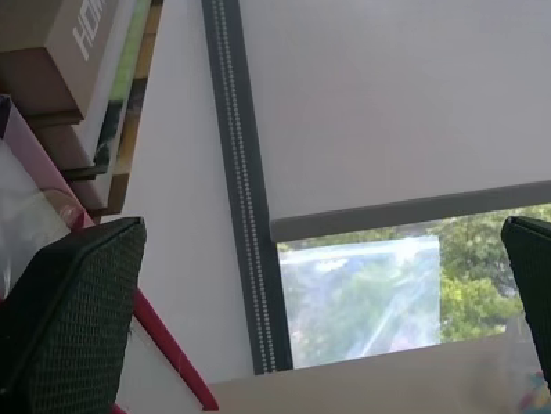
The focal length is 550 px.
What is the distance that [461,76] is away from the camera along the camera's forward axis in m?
0.73

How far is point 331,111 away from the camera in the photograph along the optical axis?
0.73 metres

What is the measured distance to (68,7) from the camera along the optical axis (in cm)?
21.1

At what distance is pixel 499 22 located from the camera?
0.73 metres

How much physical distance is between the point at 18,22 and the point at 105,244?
5.96 inches

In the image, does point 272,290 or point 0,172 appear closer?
point 0,172

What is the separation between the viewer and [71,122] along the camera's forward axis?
8.48 inches

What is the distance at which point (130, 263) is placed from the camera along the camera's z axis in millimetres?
97

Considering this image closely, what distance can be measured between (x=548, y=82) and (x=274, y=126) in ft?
1.25

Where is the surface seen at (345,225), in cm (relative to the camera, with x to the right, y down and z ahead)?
(9.3, 2.4, 73.3)

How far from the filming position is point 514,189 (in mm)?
750

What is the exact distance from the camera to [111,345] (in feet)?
0.28

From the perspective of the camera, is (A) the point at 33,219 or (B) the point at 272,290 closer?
(A) the point at 33,219

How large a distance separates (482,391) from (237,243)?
0.42 meters

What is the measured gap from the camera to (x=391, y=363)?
1.502 feet

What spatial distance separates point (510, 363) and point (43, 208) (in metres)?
0.41

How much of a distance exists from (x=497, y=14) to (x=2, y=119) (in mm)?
762

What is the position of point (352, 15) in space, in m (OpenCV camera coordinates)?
(0.103, -0.256, 0.722)

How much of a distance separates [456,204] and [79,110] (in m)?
0.62

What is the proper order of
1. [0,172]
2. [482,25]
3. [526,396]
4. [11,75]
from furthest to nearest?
[482,25]
[526,396]
[11,75]
[0,172]

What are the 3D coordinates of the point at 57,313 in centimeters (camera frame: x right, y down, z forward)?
(-2.6, 1.3, 6.6)

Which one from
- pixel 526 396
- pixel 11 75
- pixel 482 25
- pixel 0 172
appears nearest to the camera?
pixel 0 172
